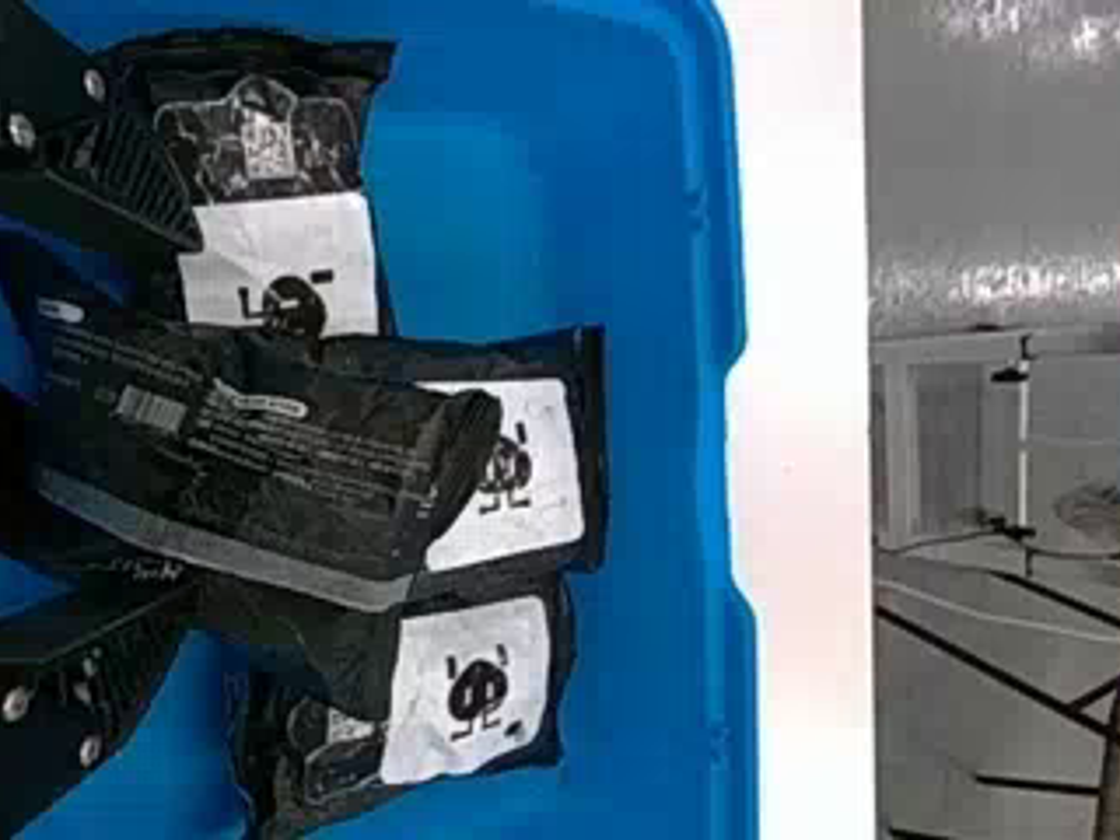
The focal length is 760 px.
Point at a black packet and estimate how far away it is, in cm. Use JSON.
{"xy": [327, 764], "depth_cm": 22.5}
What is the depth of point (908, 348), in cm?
104.0
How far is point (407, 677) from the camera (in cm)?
23.5
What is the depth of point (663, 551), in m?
0.267
